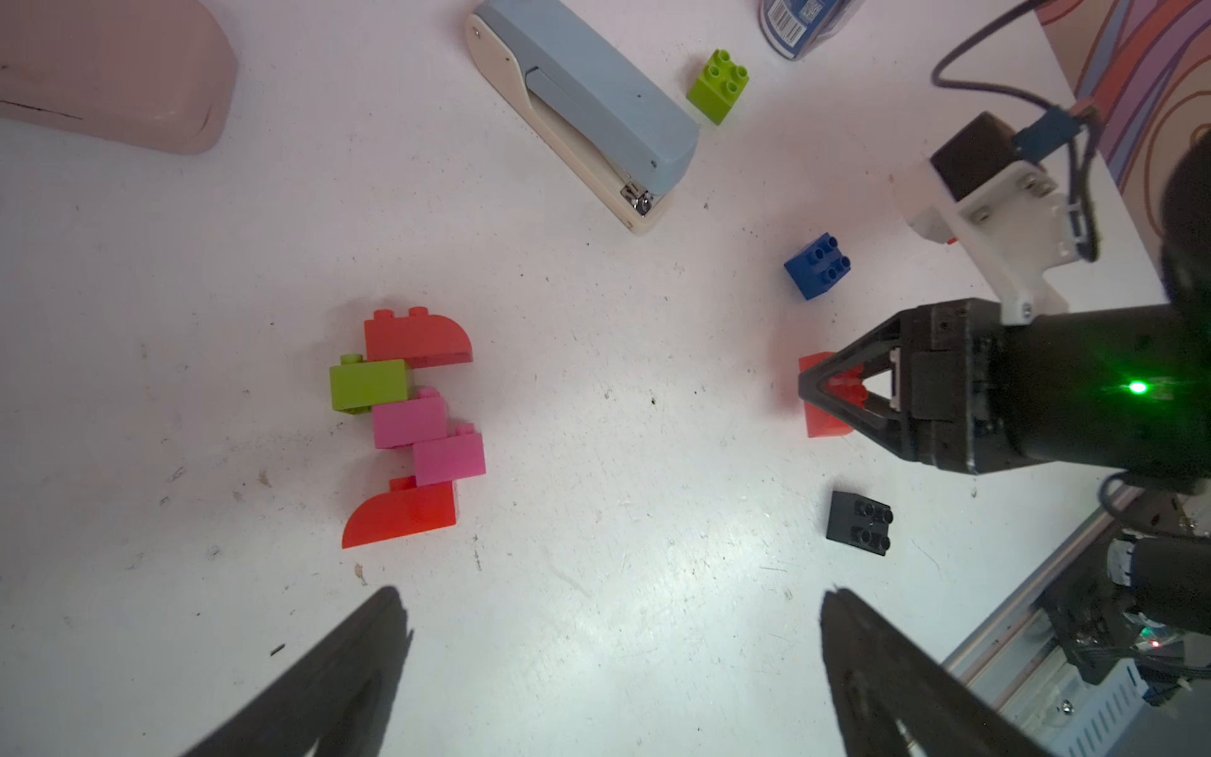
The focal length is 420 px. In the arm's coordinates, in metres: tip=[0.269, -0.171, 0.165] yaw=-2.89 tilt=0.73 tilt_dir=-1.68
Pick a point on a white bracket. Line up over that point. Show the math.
White bracket: at (994, 222)
Spot straight below the gripper: (526, 527)
Error right in the image: about 0.199 m
Error up in the image: about 0.135 m
Image right, in the arm's axes = (cos(yaw), sin(yaw)) = (cos(-2.89), sin(-2.89)) = (-0.969, -0.249)
Image up, in the arm's axes = (-sin(yaw), cos(yaw)) = (0.249, -0.969)
Move = error right * image right + error up * image up = 0.199 * (-0.969, -0.249) + 0.135 * (0.249, -0.969) = (-0.159, -0.180) m
New position = tip + move = (0.269, -0.171) + (-0.159, -0.180) = (0.110, -0.351) m
Distance to move = sqrt((-0.159)^2 + (-0.180)^2) = 0.240 m
Lined up before moving (within 0.02 m)? 0.240 >= 0.02, so no
